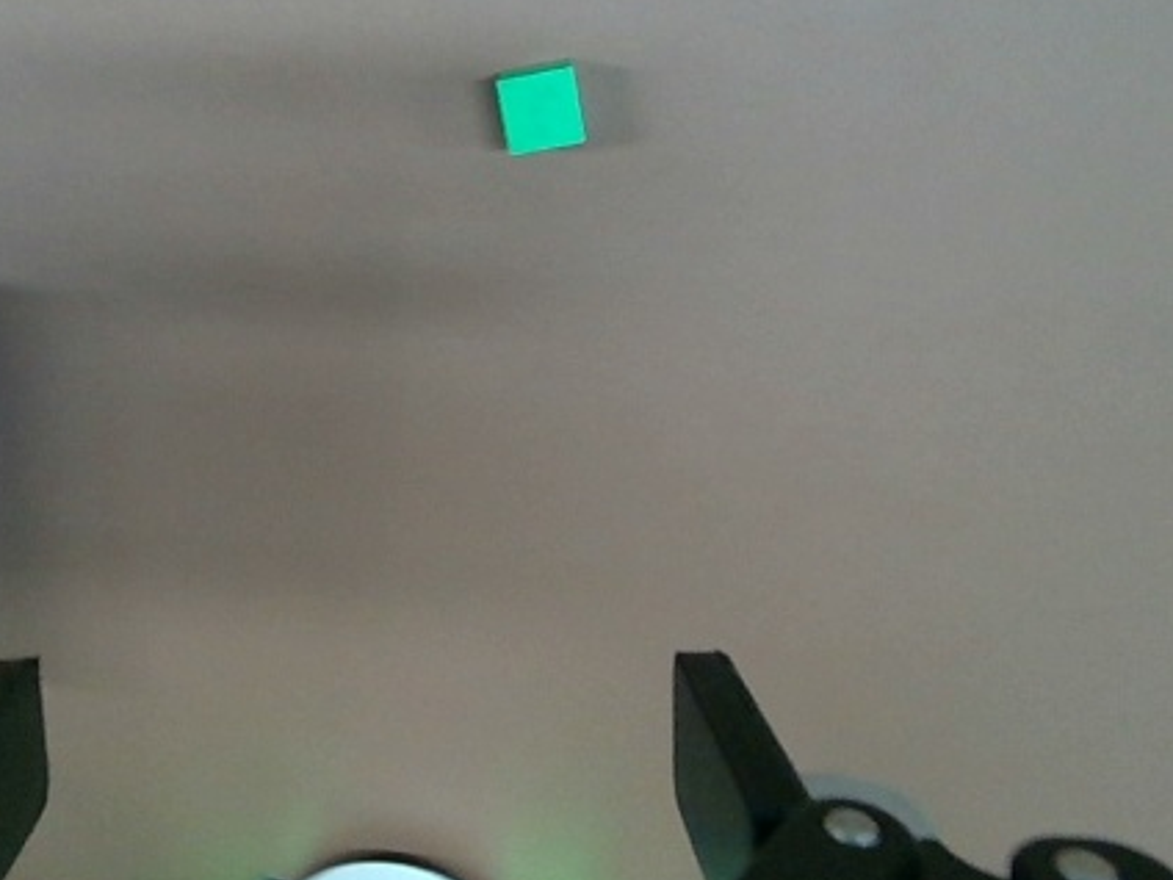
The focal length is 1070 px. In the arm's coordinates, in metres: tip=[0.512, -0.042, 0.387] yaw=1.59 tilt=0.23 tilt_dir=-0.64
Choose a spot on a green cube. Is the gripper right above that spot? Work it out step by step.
Green cube: pixel (538, 101)
Where the gripper would land: (512, 176)
Gap right in the picture ≈ 0.012 m
Gap up in the picture ≈ 0.040 m
Picture right, in the arm's axes = (cos(yaw), sin(yaw)) = (cos(1.59), sin(1.59)) = (-0.019, 1.000)
Picture up, in the arm's axes = (-sin(yaw), cos(yaw)) = (-1.000, -0.019)
Move = gap right * picture right + gap up * picture up = 0.012 * (-0.019, 1.000) + 0.040 * (-1.000, -0.019) = (-0.040, 0.011) m
Goal = tip + move = (0.512, -0.042) + (-0.040, 0.011) = (0.472, -0.031) m
Length of the move = sqrt((-0.040)^2 + 0.011^2) = 0.041 m
Lined up (within 0.02 m)? 0.041 >= 0.02, so no
